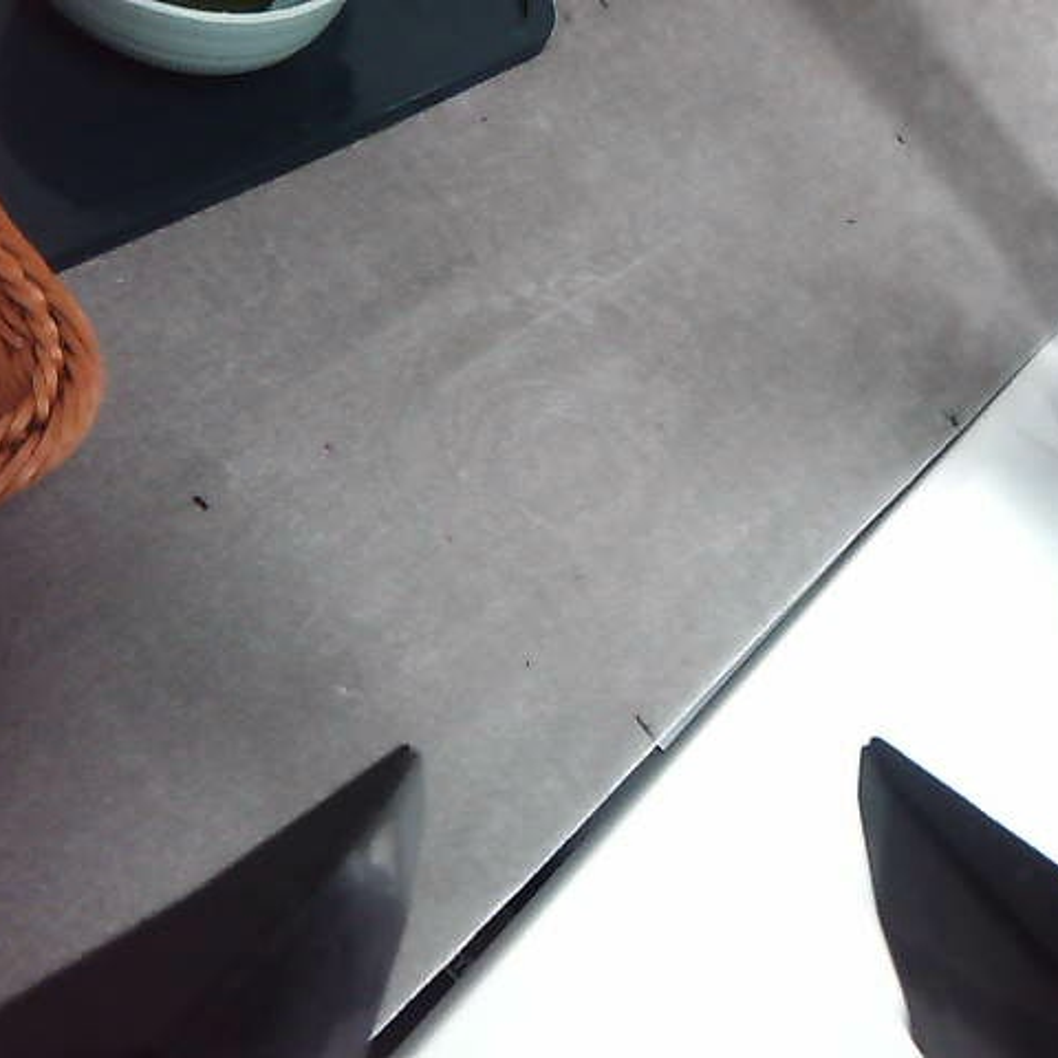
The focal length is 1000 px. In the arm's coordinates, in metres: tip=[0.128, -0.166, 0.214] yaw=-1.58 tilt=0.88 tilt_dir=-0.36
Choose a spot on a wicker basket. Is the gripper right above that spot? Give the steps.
Wicker basket: at (14, 369)
Going straight down, the gripper lands at: (389, 916)
Gap right in the picture ≈ -0.113 m
Gap up in the picture ≈ 0.118 m
Picture right, in the arm's axes = (cos(yaw), sin(yaw)) = (cos(-1.58), sin(-1.58)) = (-0.009, -1.000)
Picture up, in the arm's axes = (-sin(yaw), cos(yaw)) = (1.000, -0.009)
Move = gap right · picture right + gap up · picture up = -0.113 · (-0.009, -1.000) + 0.118 · (1.000, -0.009) = (0.119, 0.112) m
Goal = tip + move = (0.128, -0.166) + (0.119, 0.112) = (0.247, -0.054) m
Length of the move = √(0.119² + 0.112²) = 0.163 m
Lined up (within 0.02 m)? 0.163 ≥ 0.02, so no
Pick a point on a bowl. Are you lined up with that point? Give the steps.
Bowl: at (179, 38)
Going straight down, the gripper lands at: (389, 916)
Gap right in the picture ≈ -0.100 m
Gap up in the picture ≈ 0.254 m
Picture right, in the arm's axes = (cos(yaw), sin(yaw)) = (cos(-1.58), sin(-1.58)) = (-0.009, -1.000)
Picture up, in the arm's axes = (-sin(yaw), cos(yaw)) = (1.000, -0.009)
Move = gap right · picture right + gap up · picture up = -0.100 · (-0.009, -1.000) + 0.254 · (1.000, -0.009) = (0.255, 0.098) m
Goal = tip + move = (0.128, -0.166) + (0.255, 0.098) = (0.383, -0.068) m
Length of the move = √(0.255² + 0.098²) = 0.273 m
Lined up (within 0.02 m)? 0.273 ≥ 0.02, so no
